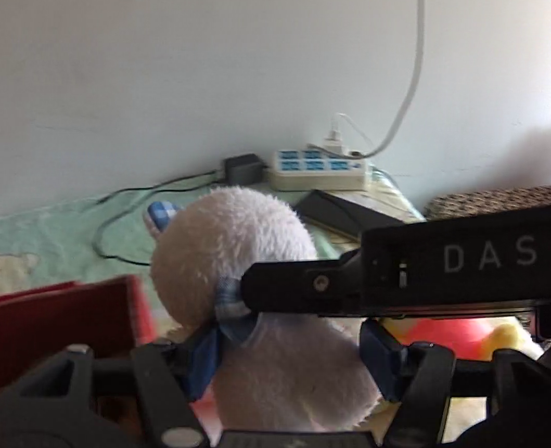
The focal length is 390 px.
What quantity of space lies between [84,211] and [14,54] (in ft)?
0.953

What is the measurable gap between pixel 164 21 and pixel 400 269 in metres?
0.582

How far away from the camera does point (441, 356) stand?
3.60 inches

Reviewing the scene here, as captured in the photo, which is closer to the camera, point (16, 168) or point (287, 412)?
point (287, 412)

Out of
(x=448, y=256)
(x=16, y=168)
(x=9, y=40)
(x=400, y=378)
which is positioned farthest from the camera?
(x=16, y=168)

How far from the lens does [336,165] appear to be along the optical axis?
0.629 m

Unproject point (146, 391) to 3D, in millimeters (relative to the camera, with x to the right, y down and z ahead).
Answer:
(-28, 36, 75)

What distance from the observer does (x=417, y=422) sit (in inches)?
2.47

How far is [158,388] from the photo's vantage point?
0.252ft

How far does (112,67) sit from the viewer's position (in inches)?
21.17

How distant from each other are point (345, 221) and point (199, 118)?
0.992 ft

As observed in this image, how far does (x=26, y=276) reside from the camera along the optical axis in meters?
0.463

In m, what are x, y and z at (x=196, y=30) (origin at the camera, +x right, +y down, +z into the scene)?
(-0.127, -0.304, 0.549)

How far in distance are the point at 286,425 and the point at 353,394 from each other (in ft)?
0.091

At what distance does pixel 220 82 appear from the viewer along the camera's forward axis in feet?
1.998

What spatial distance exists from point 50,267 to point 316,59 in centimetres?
54.3

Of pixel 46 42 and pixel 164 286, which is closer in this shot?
pixel 164 286

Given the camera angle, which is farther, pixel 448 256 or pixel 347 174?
pixel 347 174

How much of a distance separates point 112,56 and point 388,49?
489mm

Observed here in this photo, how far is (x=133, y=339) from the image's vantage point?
31.9cm

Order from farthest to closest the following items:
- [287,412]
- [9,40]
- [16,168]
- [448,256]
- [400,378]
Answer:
[16,168] > [9,40] > [287,412] > [400,378] > [448,256]

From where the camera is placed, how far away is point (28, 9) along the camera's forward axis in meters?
0.433

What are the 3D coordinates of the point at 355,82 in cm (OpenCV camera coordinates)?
(14.7, -26.5, 67.9)
